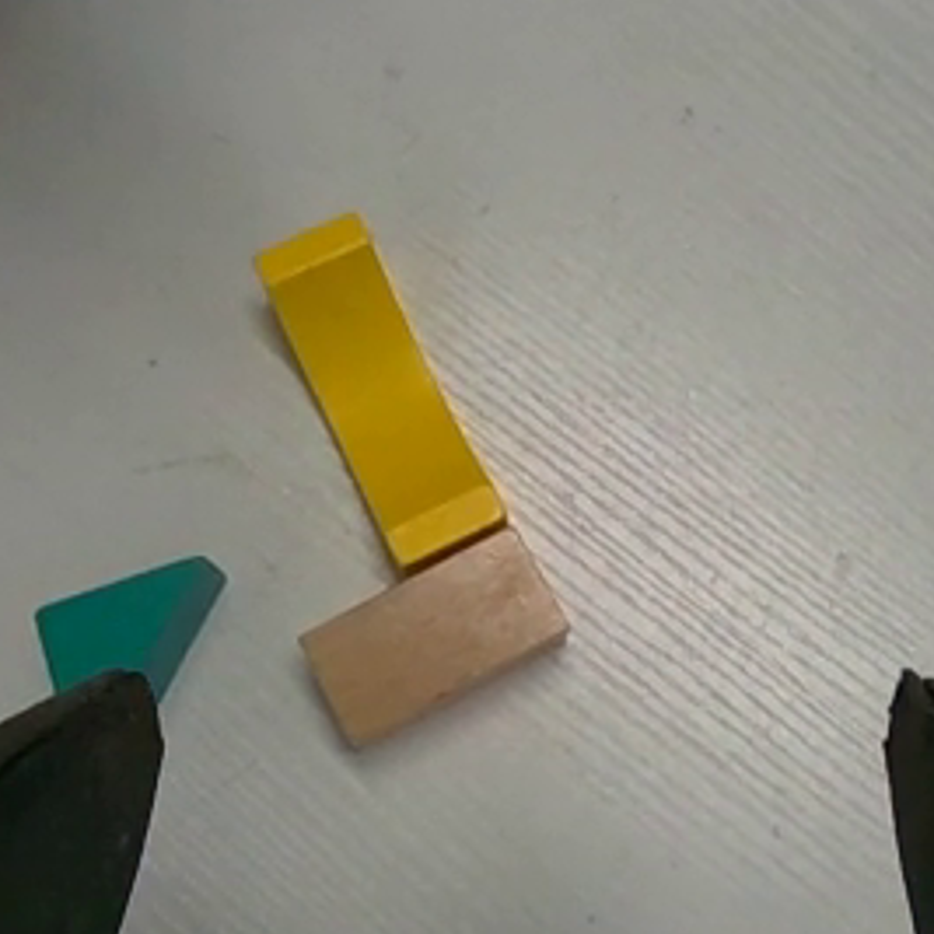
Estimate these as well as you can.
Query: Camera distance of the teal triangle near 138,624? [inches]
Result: 10.8 in
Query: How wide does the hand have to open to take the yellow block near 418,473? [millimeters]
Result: 24 mm
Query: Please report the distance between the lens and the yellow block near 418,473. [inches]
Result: 11.3 in
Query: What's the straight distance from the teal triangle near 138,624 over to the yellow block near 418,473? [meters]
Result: 0.064 m
